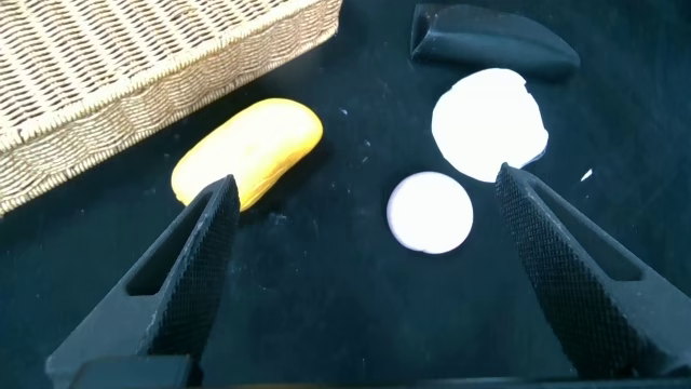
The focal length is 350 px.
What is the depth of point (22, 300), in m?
0.231
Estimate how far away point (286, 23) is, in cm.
27.8
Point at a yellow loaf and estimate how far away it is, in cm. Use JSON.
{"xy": [270, 135], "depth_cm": 25.4}
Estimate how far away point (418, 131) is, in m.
0.335
